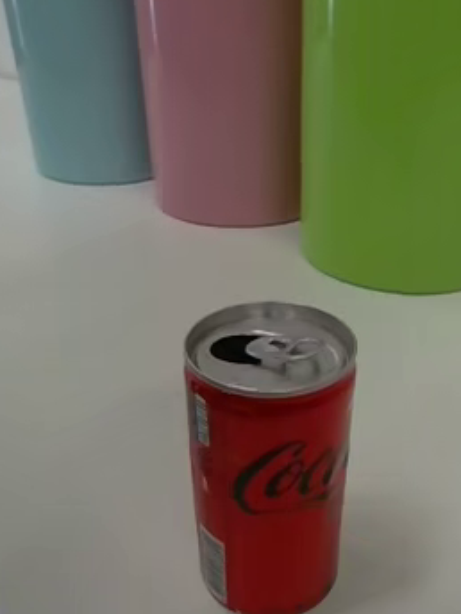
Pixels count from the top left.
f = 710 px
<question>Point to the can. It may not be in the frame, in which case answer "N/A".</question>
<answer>(270, 459)</answer>
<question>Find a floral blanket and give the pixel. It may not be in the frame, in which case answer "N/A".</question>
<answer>N/A</answer>
